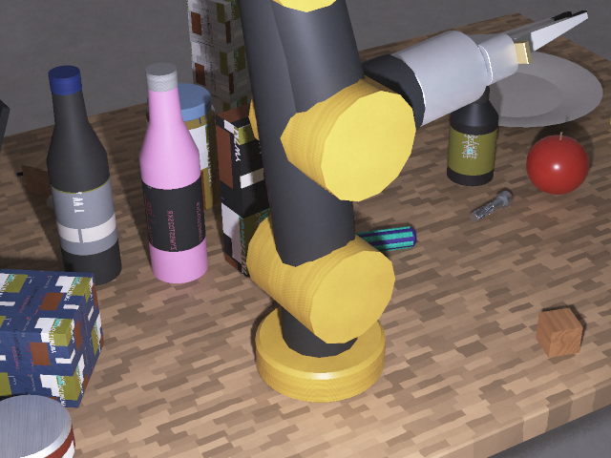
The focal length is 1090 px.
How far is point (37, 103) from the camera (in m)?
3.134
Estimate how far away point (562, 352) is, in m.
1.030
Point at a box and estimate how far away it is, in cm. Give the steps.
Position in the image: (48, 334)
Edges: (52, 271), (52, 398)
Size in the image = 398 - 271 = 127 px
Physical size ≈ 11.8 cm
Depth = focal length · physical size / size in the image = 1090 · 11.8 / 127 = 101.3 cm
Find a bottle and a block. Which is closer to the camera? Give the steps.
Bottle: pixel (473, 142), depth ≈ 126.1 cm
Block: pixel (558, 332), depth ≈ 101.5 cm
Depths: 101.5 < 126.1
Closer to the camera: block
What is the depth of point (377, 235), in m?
1.170
